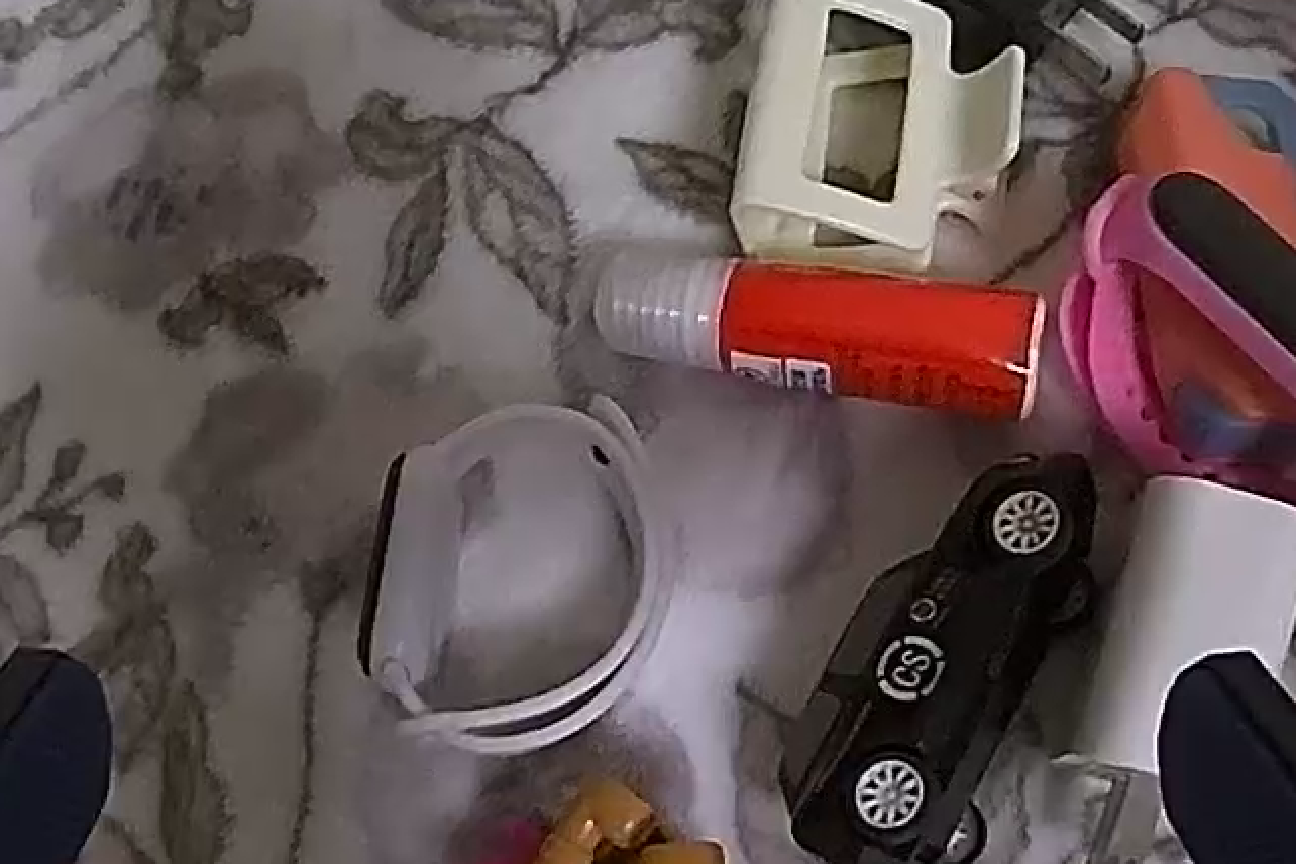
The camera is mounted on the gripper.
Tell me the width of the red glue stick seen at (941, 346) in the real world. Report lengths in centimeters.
2.0 centimeters

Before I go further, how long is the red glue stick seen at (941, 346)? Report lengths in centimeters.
7.7 centimeters

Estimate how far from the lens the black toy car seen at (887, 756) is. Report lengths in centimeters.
16.4 centimeters

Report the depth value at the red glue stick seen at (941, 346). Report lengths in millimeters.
195 millimeters

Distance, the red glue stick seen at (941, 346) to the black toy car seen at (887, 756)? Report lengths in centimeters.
6.6 centimeters

